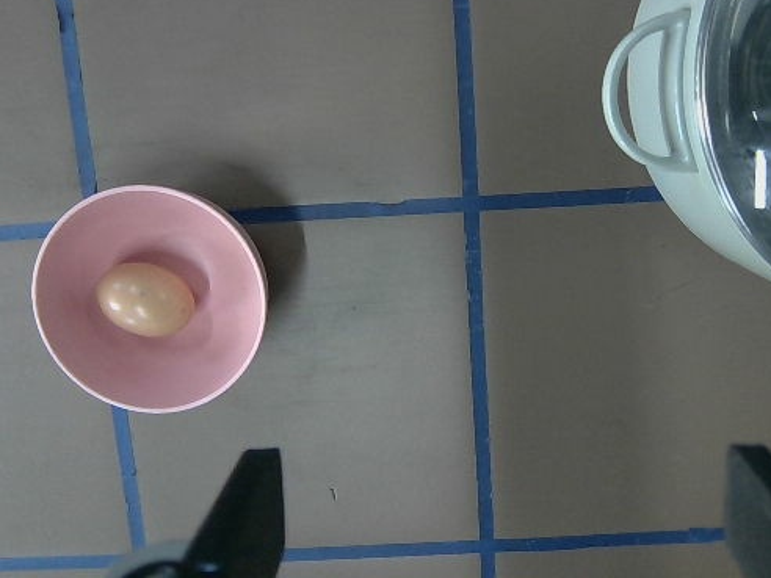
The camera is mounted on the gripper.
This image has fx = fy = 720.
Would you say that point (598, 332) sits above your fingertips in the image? yes
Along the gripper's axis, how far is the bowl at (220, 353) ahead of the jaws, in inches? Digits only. 11.2
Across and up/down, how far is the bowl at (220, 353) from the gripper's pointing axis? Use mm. left by 151, down by 65
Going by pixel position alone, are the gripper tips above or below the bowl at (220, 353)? below
